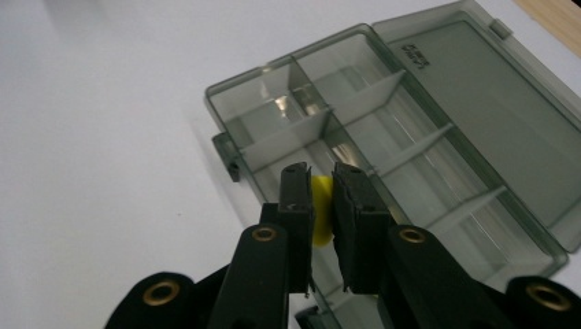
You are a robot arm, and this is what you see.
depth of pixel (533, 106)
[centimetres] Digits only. 24.5
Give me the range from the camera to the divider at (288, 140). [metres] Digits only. 0.199
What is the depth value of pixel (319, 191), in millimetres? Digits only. 88
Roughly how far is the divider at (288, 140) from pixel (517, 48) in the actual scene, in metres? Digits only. 0.233
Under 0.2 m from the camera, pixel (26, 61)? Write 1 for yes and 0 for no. 0
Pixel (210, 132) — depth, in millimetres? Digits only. 225
